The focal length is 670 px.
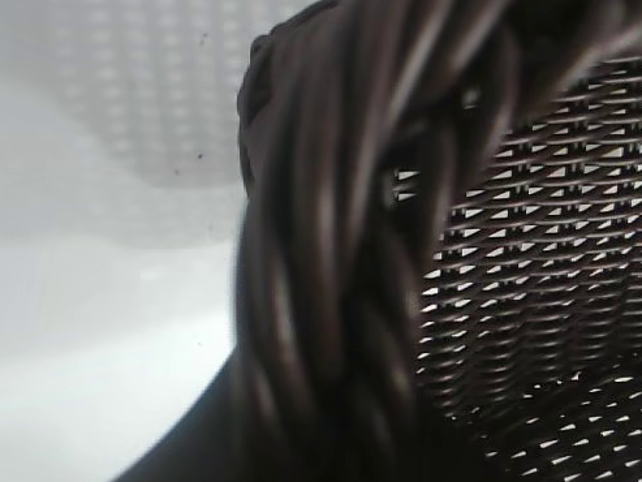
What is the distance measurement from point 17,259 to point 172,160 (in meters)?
0.063

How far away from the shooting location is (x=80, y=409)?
10.58 inches

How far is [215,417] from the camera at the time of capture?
84 millimetres

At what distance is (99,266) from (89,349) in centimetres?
3.5

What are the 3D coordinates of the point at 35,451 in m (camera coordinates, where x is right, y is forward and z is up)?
(-0.112, 0.268, -0.082)

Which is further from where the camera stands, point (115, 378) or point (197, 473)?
point (115, 378)

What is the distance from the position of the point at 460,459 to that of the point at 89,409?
0.735ft

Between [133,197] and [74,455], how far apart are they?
11.3 cm

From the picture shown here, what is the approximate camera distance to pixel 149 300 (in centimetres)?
26.1

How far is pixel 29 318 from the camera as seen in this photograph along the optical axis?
245 mm

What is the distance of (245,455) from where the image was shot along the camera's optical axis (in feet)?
0.245

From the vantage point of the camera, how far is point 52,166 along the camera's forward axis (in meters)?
0.225

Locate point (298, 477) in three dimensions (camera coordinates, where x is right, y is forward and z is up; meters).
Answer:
(-0.002, 0.071, -0.024)

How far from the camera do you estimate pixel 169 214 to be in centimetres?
24.9

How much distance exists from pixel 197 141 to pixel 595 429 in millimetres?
164

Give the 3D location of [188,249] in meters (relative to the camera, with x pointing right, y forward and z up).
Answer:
(-0.051, 0.258, -0.003)

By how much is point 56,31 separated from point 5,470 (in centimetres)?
17.0

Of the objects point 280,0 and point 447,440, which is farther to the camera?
point 280,0

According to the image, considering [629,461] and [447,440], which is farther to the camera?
[629,461]

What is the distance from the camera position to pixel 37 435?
26.6 cm

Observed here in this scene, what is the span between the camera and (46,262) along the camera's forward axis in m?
0.238
